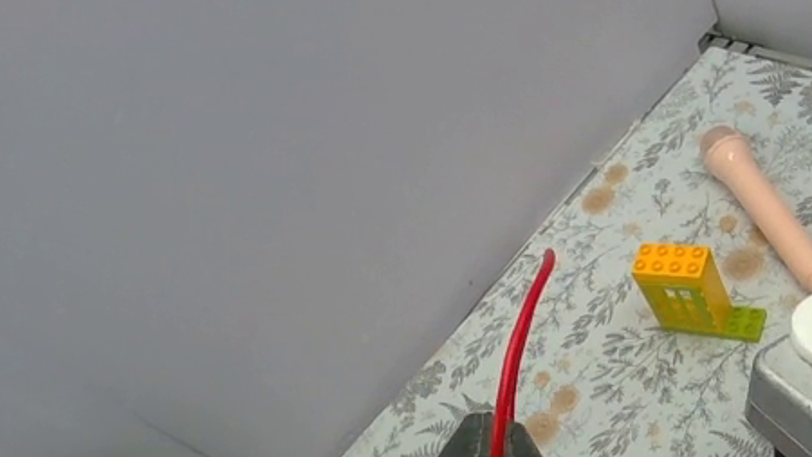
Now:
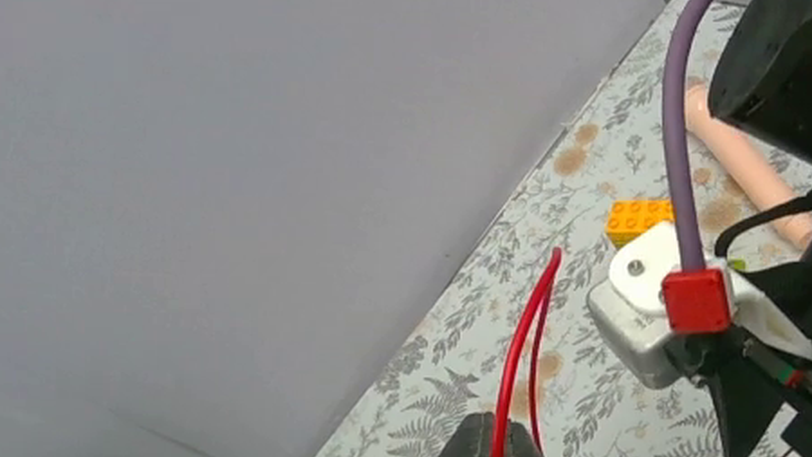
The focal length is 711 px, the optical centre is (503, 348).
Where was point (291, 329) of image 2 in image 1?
[314, 346]
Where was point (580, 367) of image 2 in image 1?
[596, 403]
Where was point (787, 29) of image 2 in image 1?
moved
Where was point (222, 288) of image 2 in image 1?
[251, 301]
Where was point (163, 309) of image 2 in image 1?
[192, 318]
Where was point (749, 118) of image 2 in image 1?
moved
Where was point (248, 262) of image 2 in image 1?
[278, 278]
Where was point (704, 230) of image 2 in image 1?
[727, 276]
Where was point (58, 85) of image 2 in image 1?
[114, 97]
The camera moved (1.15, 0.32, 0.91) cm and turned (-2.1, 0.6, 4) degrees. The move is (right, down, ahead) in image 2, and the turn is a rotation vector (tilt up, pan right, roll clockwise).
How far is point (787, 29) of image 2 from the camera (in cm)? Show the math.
Same point in image 1: it moved, so can't triangulate
Depth by eye ~ 21.6 cm
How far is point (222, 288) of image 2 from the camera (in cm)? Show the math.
Same point in image 1: (251, 301)
Lens distortion: small
Corrected for the turn = (251, 301) rotated by (2.1, -0.6, -4) degrees = (238, 293)
Shift in x = 238 - 222 = 16 px
Pixels from centre = 238 - 503 = -265 px
Depth = (focal length * move right - pixels from centre * move ahead) / shift = (711 * 1.15 - (-265) * 0.91) / 16 = (817.65 - (-241.15)) / 16 = 1058.8 / 16 = 66.2 cm
